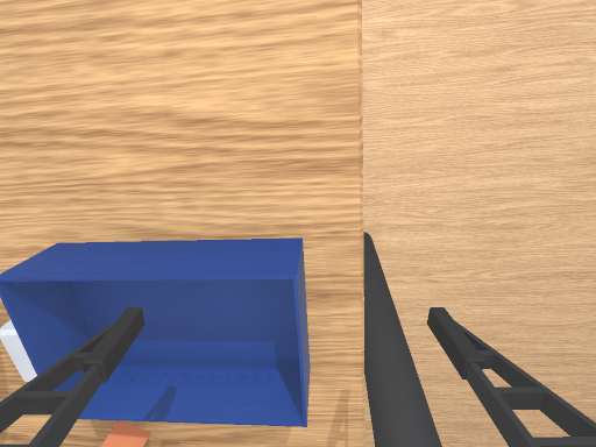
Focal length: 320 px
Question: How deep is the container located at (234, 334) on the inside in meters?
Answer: 0.04 metres

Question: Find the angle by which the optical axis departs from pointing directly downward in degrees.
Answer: 22 degrees

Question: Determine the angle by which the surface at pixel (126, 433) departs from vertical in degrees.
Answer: 0 degrees

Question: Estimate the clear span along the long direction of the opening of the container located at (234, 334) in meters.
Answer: 0.14 metres

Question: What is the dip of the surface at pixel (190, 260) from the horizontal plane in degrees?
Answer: 90 degrees

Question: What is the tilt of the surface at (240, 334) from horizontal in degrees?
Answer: 0 degrees

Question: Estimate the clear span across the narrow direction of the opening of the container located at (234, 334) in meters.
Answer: 0.09 metres

